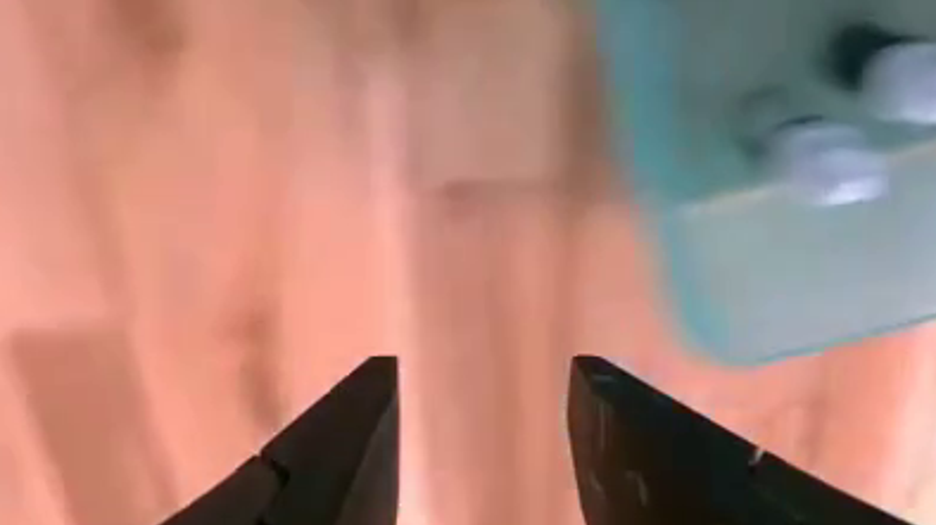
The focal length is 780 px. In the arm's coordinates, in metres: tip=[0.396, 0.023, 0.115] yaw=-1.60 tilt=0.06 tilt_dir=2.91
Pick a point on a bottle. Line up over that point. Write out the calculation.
Bottle: at (811, 148)
Spot straight below the gripper: (462, 146)
Error right in the picture: about 0.099 m
Error up in the picture: about 0.000 m
Picture right, in the arm's axes = (cos(yaw), sin(yaw)) = (cos(-1.60), sin(-1.60)) = (-0.029, -1.000)
Picture up, in the arm's axes = (-sin(yaw), cos(yaw)) = (1.000, -0.029)
Move = error right * picture right + error up * picture up = 0.099 * (-0.029, -1.000) + 0.000 * (1.000, -0.029) = (-0.003, -0.099) m
New position = tip + move = (0.396, 0.023) + (-0.003, -0.099) = (0.393, -0.076) m
Distance to move = sqrt((-0.003)^2 + (-0.099)^2) = 0.099 m
Lined up before the move (within 0.02 m)? 0.099 >= 0.02, so no
